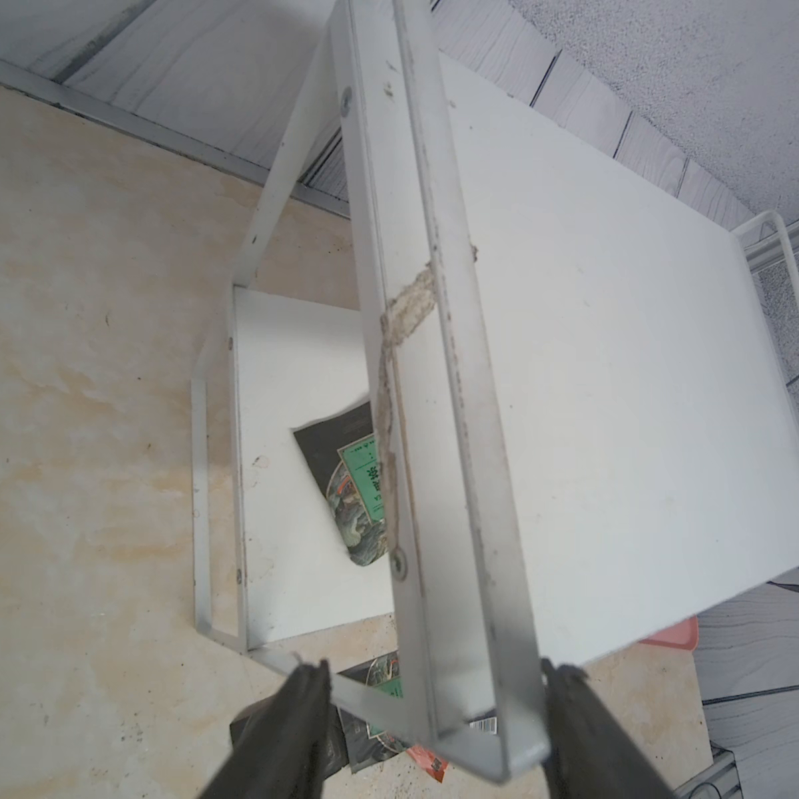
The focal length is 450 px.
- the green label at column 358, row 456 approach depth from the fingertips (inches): 7.1
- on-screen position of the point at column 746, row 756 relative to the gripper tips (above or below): below
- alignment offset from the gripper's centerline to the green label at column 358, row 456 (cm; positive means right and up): (-3.9, -5.7)
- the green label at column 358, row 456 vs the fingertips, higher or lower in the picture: higher
